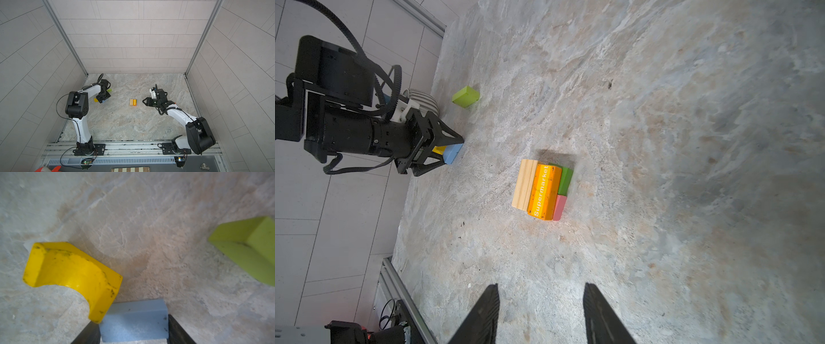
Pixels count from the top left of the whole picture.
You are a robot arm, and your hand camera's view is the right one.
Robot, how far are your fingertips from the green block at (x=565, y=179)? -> 148 millimetres
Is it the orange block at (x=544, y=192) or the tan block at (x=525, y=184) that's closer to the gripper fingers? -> the orange block
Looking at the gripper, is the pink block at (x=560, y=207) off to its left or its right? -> right
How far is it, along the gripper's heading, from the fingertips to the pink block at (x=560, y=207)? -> 132 millimetres
